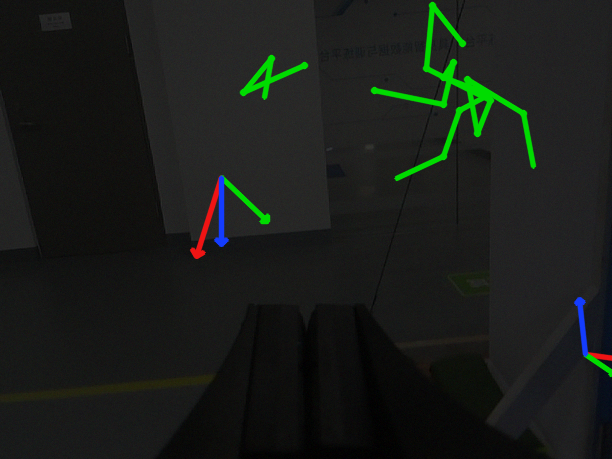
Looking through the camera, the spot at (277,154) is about 3.11 metres away.
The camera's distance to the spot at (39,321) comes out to 2.52 metres.
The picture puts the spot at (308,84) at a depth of 3.01 metres.
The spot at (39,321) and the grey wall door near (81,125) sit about 1.42 metres from each other.
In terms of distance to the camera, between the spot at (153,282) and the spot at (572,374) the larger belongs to the spot at (153,282).
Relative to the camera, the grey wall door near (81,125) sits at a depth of 3.28 metres.
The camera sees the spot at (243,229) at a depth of 3.24 metres.
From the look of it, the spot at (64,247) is 3.51 metres from the camera.
